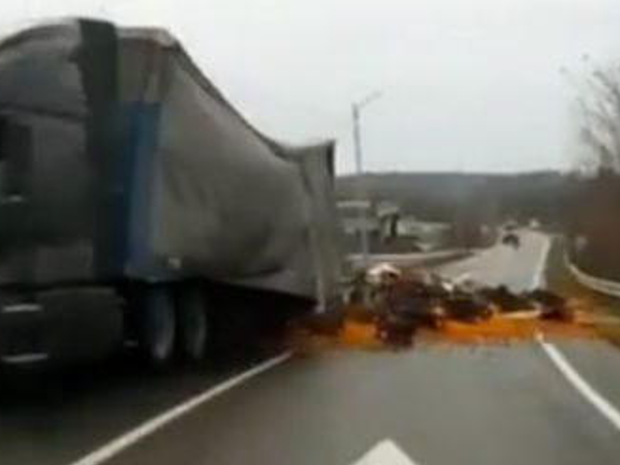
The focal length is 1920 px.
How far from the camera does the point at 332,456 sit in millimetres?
14585

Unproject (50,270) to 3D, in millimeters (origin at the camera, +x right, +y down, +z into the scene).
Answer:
(-2681, 393, 19956)

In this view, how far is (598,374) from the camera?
24115 millimetres

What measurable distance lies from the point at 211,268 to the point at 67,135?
223 inches

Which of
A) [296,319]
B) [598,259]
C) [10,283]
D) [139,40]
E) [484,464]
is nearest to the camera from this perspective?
[484,464]

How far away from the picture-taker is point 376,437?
15.9 metres

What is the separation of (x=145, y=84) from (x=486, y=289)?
22976 millimetres

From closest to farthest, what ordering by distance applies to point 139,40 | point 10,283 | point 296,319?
point 10,283 → point 139,40 → point 296,319

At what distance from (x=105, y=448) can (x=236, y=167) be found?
12.0 metres

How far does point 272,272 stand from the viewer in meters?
28.7

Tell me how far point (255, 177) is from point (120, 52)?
612 cm

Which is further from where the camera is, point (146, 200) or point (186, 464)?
point (146, 200)

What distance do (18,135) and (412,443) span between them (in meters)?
5.51

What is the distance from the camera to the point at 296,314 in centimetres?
3111

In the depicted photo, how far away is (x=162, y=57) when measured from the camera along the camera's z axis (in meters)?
22.9

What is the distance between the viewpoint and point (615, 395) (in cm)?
2066

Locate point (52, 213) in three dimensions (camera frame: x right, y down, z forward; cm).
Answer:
(-266, -19, 1992)

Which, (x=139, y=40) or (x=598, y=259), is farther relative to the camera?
(x=598, y=259)

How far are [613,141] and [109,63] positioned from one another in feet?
159

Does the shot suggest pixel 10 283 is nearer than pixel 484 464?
No

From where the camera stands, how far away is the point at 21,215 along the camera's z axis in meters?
19.0

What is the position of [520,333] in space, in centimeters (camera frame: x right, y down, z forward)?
(385, 184, 3489)

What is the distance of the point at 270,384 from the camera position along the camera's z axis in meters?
22.4
